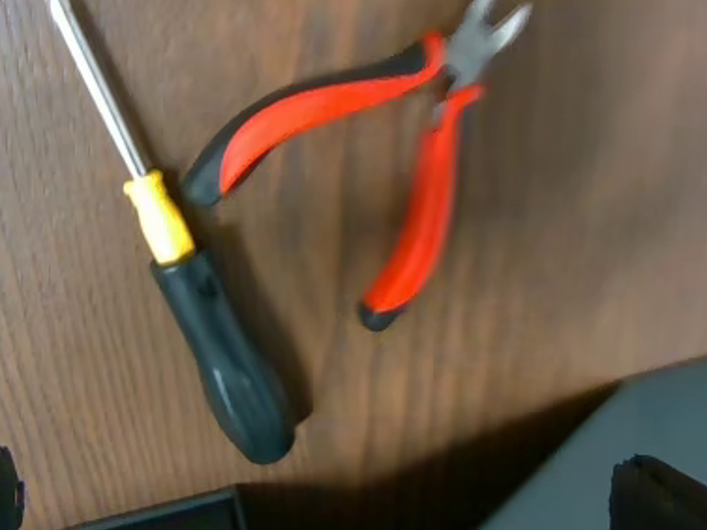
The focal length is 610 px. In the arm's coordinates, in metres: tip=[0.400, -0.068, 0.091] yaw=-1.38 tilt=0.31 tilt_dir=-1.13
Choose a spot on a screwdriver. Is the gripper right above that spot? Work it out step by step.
Screwdriver: at (244, 390)
Where the gripper would land: (223, 278)
Gap right in the picture ~ 0.004 m
Gap up in the picture ~ -0.033 m
Picture right, in the arm's axes = (cos(yaw), sin(yaw)) = (cos(-1.38), sin(-1.38)) = (0.190, -0.982)
Picture up, in the arm's axes = (-sin(yaw), cos(yaw)) = (0.982, 0.190)
Move = gap right * picture right + gap up * picture up = 0.004 * (0.190, -0.982) + (-0.033) * (0.982, 0.190) = (-0.032, -0.010) m
New position = tip + move = (0.400, -0.068) + (-0.032, -0.010) = (0.368, -0.078) m
Distance to move = sqrt((-0.032)**2 + (-0.010)**2) = 0.034 m
Lined up (within 0.02 m)? 0.034 >= 0.02, so no
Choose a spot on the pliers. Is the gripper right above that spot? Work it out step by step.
Pliers: at (344, 92)
Where the gripper would land: (223, 278)
Gap right in the picture ~ 0.035 m
Gap up in the picture ~ 0.050 m
Picture right, in the arm's axes = (cos(yaw), sin(yaw)) = (cos(-1.38), sin(-1.38)) = (0.190, -0.982)
Picture up, in the arm's axes = (-sin(yaw), cos(yaw)) = (0.982, 0.190)
Move = gap right * picture right + gap up * picture up = 0.035 * (0.190, -0.982) + 0.050 * (0.982, 0.190) = (0.056, -0.025) m
New position = tip + move = (0.400, -0.068) + (0.056, -0.025) = (0.456, -0.093) m
Distance to move = sqrt(0.056**2 + (-0.025)**2) = 0.061 m
Lined up (within 0.02 m)? 0.061 >= 0.02, so no
